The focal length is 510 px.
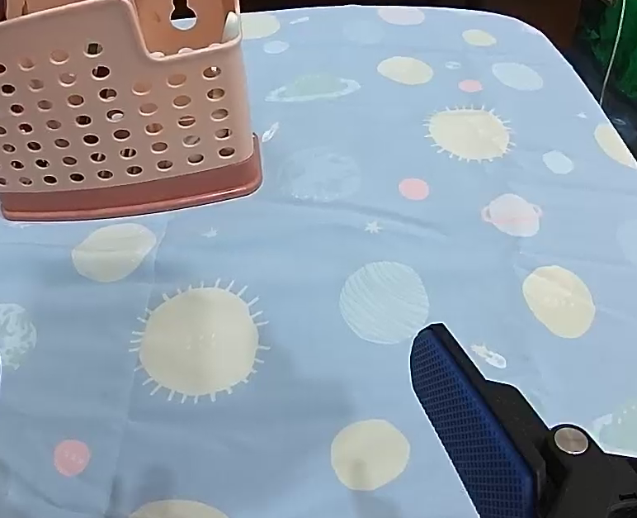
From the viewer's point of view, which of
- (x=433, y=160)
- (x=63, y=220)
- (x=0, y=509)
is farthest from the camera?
(x=433, y=160)

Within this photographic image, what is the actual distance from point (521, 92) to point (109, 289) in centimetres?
35.4

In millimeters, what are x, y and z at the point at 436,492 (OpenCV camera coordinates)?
(58, 105, 211)

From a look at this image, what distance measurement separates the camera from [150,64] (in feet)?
0.779

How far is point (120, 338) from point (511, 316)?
0.689 feet

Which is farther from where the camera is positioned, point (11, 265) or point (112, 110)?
point (11, 265)

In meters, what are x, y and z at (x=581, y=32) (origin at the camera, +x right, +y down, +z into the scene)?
(0.492, -0.371, 0.764)

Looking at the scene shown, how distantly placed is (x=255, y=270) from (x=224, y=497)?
12.5 cm

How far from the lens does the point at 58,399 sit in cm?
23.3

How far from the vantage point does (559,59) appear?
44.2 cm

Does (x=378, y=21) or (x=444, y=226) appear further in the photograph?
(x=378, y=21)

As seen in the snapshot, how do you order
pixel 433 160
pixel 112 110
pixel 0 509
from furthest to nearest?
1. pixel 433 160
2. pixel 112 110
3. pixel 0 509

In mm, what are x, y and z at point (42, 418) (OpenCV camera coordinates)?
(-136, 87, 226)

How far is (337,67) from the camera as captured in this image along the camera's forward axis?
0.414 m

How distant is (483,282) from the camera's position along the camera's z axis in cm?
27.9

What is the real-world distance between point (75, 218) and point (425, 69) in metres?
0.307

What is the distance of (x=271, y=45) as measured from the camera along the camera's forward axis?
0.440 metres

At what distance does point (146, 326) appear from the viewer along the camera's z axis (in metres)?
0.262

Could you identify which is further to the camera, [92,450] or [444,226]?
[444,226]

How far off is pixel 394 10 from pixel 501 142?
0.735 feet

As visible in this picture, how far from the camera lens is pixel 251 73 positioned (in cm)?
41.0

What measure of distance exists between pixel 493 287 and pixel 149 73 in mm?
219

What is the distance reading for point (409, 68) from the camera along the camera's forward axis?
1.361 feet
